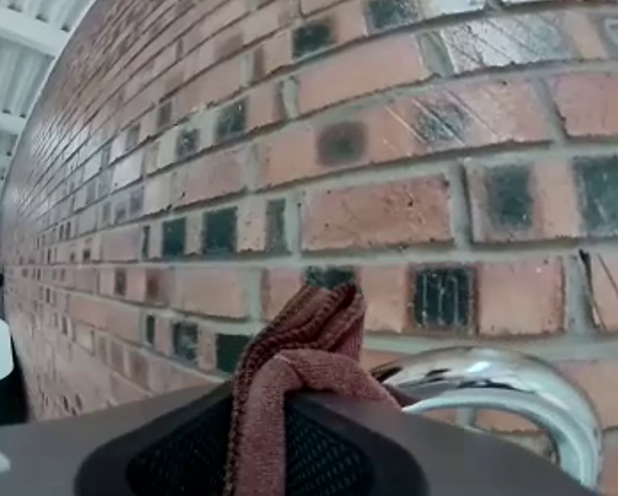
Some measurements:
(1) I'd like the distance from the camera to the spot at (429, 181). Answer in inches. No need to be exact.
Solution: roughly 7 inches
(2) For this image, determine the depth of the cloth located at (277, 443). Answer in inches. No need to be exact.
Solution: roughly 3 inches
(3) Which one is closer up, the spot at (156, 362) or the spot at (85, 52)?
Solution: the spot at (156, 362)
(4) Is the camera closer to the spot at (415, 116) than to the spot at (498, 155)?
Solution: no
